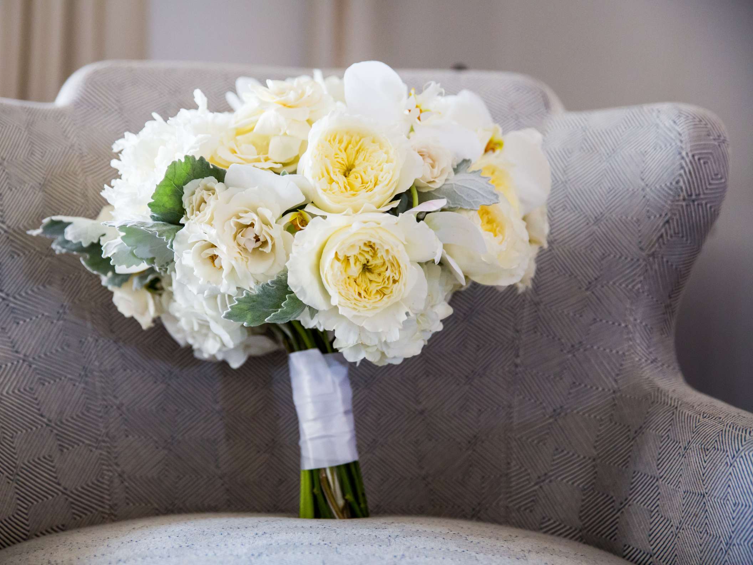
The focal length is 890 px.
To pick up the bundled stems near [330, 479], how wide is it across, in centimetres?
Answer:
I'd say 4.1 centimetres.
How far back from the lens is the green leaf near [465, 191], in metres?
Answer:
It's about 0.580 metres away.
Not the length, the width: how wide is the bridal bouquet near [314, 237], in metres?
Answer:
Close to 0.340 metres.
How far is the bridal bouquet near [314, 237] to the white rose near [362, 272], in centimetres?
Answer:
approx 3.8 centimetres
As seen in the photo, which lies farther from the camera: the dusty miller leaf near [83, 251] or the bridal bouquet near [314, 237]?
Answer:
The more distant is the dusty miller leaf.
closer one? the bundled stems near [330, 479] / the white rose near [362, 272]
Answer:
That's the white rose.
